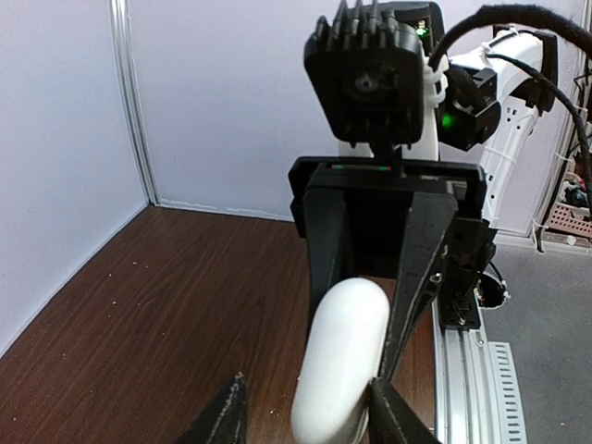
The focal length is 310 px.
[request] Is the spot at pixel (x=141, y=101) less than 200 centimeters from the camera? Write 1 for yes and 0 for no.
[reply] 1
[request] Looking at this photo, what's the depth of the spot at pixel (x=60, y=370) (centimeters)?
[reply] The depth is 35.3 centimeters.
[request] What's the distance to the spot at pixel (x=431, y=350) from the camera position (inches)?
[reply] The spot at pixel (x=431, y=350) sits about 16.1 inches away.
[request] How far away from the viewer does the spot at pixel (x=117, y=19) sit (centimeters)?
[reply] The spot at pixel (x=117, y=19) sits about 54.5 centimeters away.
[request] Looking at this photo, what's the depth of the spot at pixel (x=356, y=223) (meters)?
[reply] Roughly 0.155 meters.
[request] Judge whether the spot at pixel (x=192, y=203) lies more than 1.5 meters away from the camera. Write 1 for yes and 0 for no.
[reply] 0
